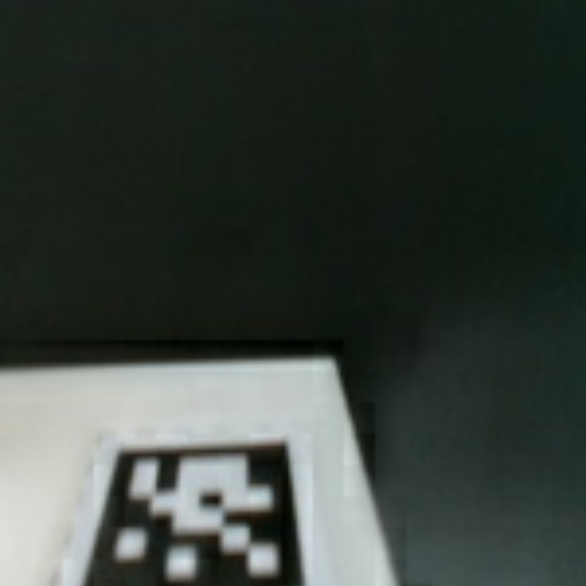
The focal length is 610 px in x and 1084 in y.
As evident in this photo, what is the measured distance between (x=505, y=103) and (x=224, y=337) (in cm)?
4.8

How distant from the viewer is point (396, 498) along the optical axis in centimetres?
10.3

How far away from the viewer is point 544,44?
0.314ft

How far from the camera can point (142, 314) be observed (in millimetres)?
96

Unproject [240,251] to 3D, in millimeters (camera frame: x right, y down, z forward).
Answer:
(-8, -4, 96)

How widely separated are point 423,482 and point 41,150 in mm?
67

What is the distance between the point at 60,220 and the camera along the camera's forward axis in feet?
0.304

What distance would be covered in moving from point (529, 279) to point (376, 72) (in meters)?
0.031

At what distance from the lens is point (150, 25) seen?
0.297 feet

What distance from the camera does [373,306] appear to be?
0.323 ft

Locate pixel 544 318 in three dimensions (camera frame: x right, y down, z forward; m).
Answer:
(0.040, 0.002, 0.101)

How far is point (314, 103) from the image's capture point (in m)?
0.094

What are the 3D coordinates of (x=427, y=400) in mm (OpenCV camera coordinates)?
(22, 10, 101)

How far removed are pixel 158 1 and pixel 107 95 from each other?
1.1 centimetres

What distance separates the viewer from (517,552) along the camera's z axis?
10.6 centimetres

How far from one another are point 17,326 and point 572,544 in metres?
0.093

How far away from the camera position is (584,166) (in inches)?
3.88

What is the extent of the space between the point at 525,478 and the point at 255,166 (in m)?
0.053
